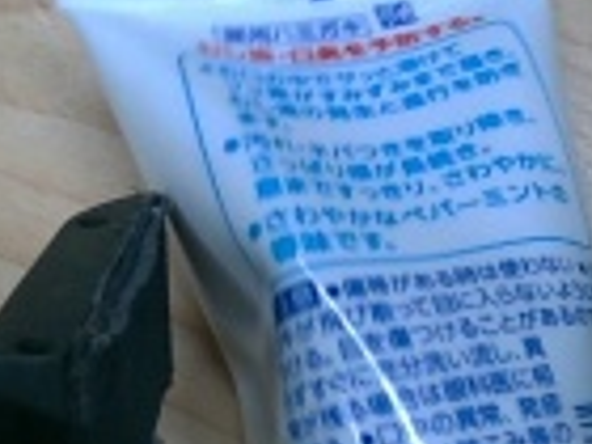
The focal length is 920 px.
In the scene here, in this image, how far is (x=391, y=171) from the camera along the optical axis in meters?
0.089

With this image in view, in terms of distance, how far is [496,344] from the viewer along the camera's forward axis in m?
0.091

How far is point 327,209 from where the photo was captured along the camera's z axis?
0.087 meters

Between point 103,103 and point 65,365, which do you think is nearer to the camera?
point 65,365

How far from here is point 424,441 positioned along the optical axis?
0.086m

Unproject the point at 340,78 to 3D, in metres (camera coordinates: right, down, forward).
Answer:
(0.005, -0.015, 0.096)

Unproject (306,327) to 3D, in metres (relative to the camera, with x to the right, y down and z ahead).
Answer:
(0.001, 0.011, 0.092)

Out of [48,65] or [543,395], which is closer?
[543,395]

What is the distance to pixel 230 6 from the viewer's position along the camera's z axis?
9.9 centimetres

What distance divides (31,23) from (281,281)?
62mm

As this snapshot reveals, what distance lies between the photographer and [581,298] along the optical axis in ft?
0.274

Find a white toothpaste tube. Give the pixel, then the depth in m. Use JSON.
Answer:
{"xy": [420, 319], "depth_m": 0.092}

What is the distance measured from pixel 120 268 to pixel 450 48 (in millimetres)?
43

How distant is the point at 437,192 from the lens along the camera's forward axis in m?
0.090

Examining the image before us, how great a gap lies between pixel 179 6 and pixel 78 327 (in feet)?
0.140

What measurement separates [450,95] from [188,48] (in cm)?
2.8

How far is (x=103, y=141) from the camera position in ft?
0.400
